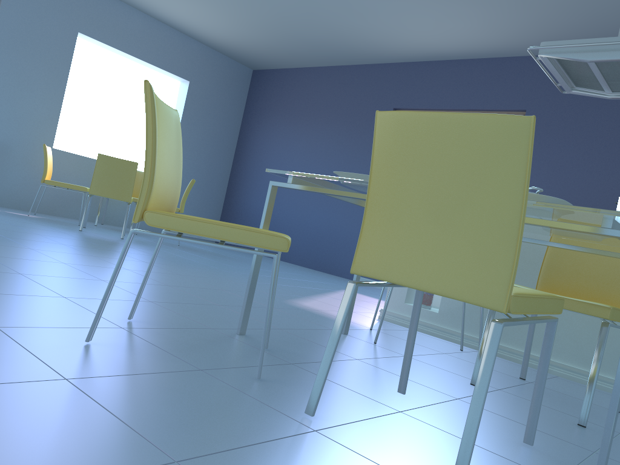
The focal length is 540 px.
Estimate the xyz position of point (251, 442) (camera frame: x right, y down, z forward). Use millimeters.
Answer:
(-108, 387, 991)

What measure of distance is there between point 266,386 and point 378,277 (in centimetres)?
43

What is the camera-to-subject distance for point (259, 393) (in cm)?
129

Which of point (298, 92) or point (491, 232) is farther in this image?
point (298, 92)

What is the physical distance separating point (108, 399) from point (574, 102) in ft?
15.9

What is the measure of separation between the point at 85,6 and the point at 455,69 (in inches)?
156

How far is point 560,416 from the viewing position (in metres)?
1.73

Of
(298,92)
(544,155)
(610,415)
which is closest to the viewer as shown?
(610,415)

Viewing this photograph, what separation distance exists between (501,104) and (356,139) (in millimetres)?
1689

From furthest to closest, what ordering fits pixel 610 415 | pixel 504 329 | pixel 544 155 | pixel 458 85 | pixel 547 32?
pixel 458 85
pixel 544 155
pixel 547 32
pixel 504 329
pixel 610 415

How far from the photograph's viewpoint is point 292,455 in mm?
974

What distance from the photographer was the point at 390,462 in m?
1.04

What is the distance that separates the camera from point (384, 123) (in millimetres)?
1173

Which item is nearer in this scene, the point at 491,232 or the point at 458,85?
the point at 491,232

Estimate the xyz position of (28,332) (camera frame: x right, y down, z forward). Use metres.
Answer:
(-0.72, 0.26, 1.37)

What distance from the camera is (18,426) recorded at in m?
0.85

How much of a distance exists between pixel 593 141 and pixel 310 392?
13.9 feet

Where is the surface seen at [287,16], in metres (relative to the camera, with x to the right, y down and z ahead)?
(-0.22, -2.18, 5.42)

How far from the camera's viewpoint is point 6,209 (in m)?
5.31

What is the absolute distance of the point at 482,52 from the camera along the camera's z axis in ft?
17.3

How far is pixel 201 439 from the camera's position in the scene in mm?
954

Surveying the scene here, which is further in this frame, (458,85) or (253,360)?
(458,85)

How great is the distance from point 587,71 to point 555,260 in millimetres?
1333
